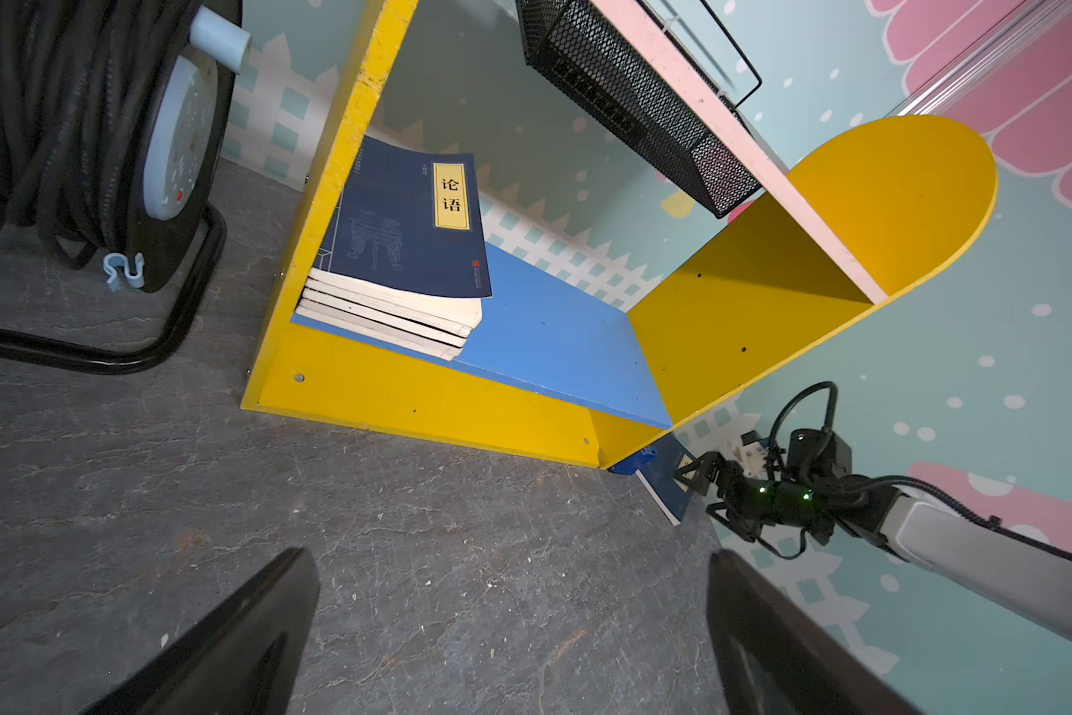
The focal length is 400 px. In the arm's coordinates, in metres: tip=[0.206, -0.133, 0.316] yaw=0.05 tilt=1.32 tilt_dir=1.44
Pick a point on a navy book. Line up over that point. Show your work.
Navy book: at (402, 239)
Where the gripper would land: (241, 708)
Error right in the image ~ -0.030 m, after correcting for the viewing angle (in raw pixels, the point is right of the landing spot)
Error up in the image ~ 0.255 m
Image right, in the arm's axes = (cos(yaw), sin(yaw)) = (cos(0.05), sin(0.05)) = (0.999, 0.050)
Image up, in the arm's axes = (-sin(yaw), cos(yaw)) = (-0.050, 0.999)
Move = error right * image right + error up * image up = -0.030 * (0.999, 0.050) + 0.255 * (-0.050, 0.999) = (-0.043, 0.253) m
Goal = tip + move = (0.206, -0.133) + (-0.043, 0.253) = (0.163, 0.120) m
Length of the move = sqrt((-0.043)**2 + 0.253**2) = 0.257 m
Already lined up (within 0.02 m)? 0.257 >= 0.02, so no
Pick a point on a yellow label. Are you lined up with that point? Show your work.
Yellow label: at (450, 197)
Where the gripper would land: (241, 708)
Error right in the image ~ -0.005 m, after correcting for the viewing angle (in raw pixels, the point is right of the landing spot)
Error up in the image ~ 0.326 m
Image right, in the arm's axes = (cos(yaw), sin(yaw)) = (cos(0.05), sin(0.05)) = (0.999, 0.050)
Image up, in the arm's axes = (-sin(yaw), cos(yaw)) = (-0.050, 0.999)
Move = error right * image right + error up * image up = -0.005 * (0.999, 0.050) + 0.326 * (-0.050, 0.999) = (-0.021, 0.325) m
Goal = tip + move = (0.206, -0.133) + (-0.021, 0.325) = (0.185, 0.192) m
Length of the move = sqrt((-0.021)**2 + 0.325**2) = 0.326 m
Lined up (within 0.02 m)? 0.326 >= 0.02, so no
